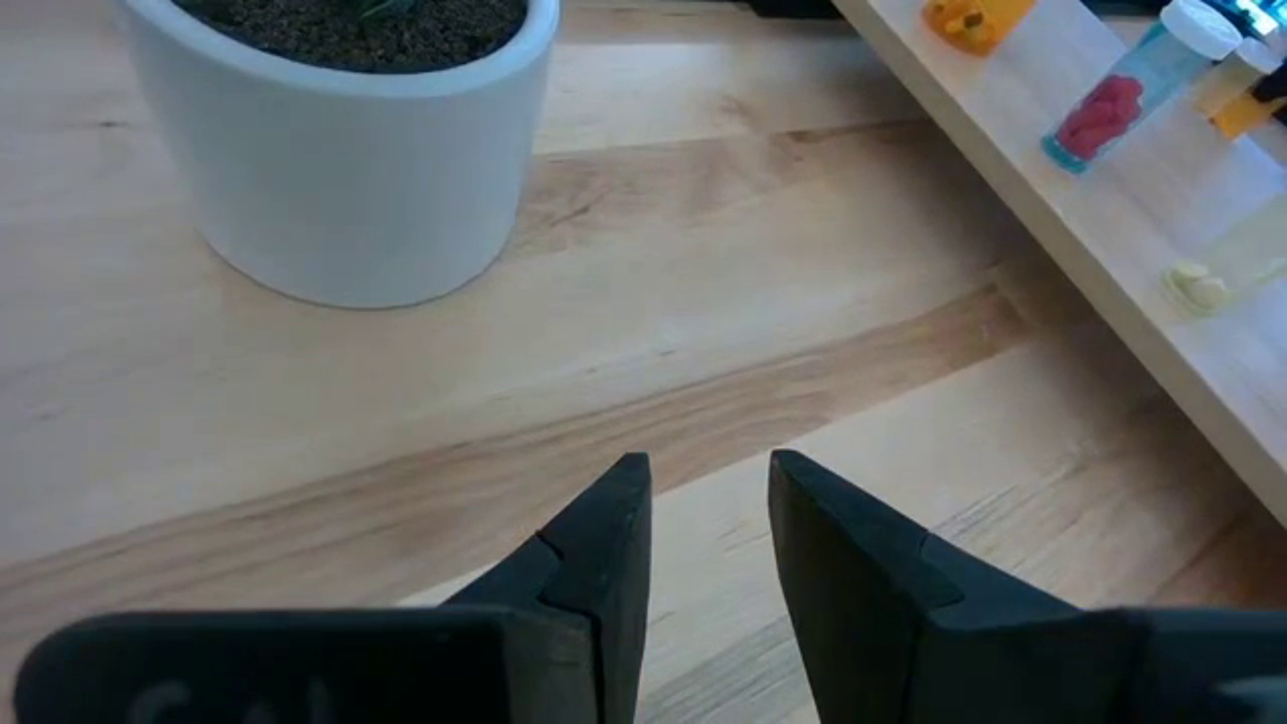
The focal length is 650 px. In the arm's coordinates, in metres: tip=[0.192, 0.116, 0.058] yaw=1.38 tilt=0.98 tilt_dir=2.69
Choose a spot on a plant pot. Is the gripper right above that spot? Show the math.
Plant pot: at (354, 169)
Spot straight below the gripper: (597, 584)
Gap right in the image ≈ -0.071 m
Gap up in the image ≈ 0.067 m
Image right, in the arm's axes = (cos(yaw), sin(yaw)) = (cos(1.38), sin(1.38)) = (0.190, 0.982)
Image up, in the arm's axes = (-sin(yaw), cos(yaw)) = (-0.982, 0.190)
Move = gap right * image right + gap up * image up = -0.071 * (0.190, 0.982) + 0.067 * (-0.982, 0.190) = (-0.079, -0.057) m
Goal = tip + move = (0.192, 0.116) + (-0.079, -0.057) = (0.113, 0.059) m
Length of the move = sqrt((-0.079)^2 + (-0.057)^2) = 0.097 m
Lined up (within 0.02 m)? 0.097 >= 0.02, so no
